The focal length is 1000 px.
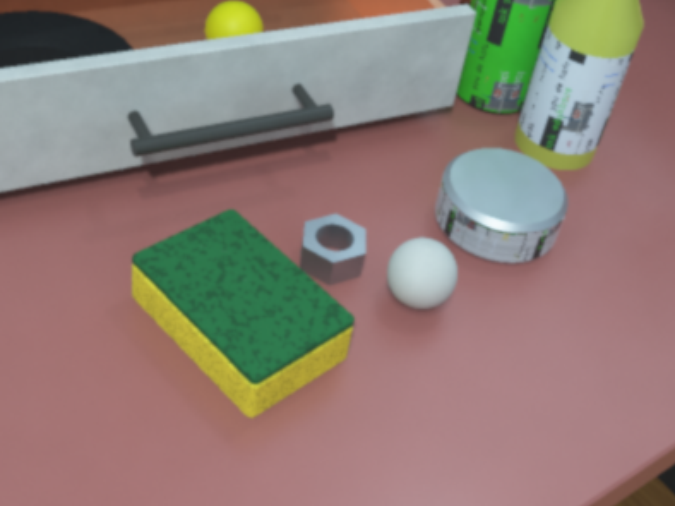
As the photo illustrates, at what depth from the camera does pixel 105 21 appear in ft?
2.489

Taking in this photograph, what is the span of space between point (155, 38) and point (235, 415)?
0.338 metres

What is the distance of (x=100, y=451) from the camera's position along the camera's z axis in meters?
0.511

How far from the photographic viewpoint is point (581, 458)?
546mm

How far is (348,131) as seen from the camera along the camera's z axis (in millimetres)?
732

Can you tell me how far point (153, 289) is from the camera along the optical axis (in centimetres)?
55.9

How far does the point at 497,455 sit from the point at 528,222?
0.525 feet

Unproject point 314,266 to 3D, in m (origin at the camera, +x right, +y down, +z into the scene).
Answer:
(-0.014, 0.008, 0.612)

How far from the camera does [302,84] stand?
0.661 meters

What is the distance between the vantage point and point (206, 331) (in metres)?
0.531

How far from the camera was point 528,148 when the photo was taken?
73.5 cm

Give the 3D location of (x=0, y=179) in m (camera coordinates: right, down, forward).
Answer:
(-0.201, -0.044, 0.604)

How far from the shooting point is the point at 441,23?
0.679 meters

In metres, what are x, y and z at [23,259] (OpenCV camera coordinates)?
(-0.185, 0.004, 0.597)
